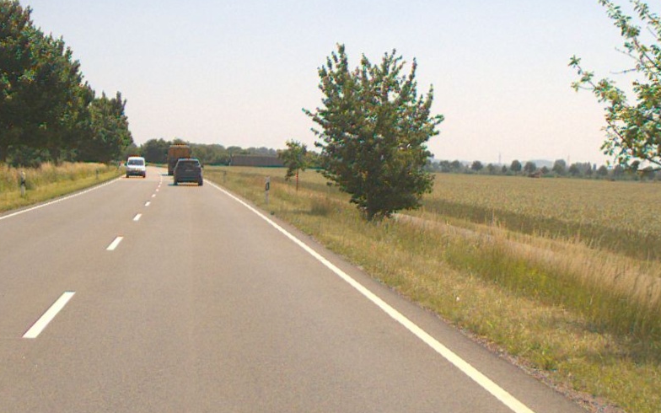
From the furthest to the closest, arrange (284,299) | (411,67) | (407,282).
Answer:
(411,67) > (407,282) > (284,299)

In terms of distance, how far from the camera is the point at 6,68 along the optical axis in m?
62.5

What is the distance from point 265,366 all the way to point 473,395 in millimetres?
1879

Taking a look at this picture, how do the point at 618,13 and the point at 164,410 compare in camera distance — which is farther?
the point at 618,13

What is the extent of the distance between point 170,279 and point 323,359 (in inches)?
291

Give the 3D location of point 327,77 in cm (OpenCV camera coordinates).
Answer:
(-11, -412, 4537)

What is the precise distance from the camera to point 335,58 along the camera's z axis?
4658 centimetres

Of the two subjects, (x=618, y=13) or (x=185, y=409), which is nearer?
(x=185, y=409)

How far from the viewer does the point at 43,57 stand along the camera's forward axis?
64.2m

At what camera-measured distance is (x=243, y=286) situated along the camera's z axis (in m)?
17.2

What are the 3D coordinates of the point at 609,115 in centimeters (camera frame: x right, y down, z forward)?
(302, -95, 1508)

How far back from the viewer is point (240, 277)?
18.5 meters

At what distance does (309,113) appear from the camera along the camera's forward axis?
4555 centimetres

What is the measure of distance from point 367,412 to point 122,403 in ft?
5.22

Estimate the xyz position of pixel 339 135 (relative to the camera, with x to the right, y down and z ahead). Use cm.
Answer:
(28, -222, 4470)

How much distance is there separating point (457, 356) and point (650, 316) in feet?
11.7

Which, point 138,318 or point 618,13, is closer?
point 138,318

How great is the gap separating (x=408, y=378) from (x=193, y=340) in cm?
259

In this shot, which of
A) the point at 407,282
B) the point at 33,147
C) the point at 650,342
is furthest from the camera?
the point at 33,147

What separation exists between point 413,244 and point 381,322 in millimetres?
13893

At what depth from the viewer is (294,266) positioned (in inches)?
815

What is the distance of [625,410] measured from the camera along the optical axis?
30.4 ft

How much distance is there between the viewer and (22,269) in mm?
19342
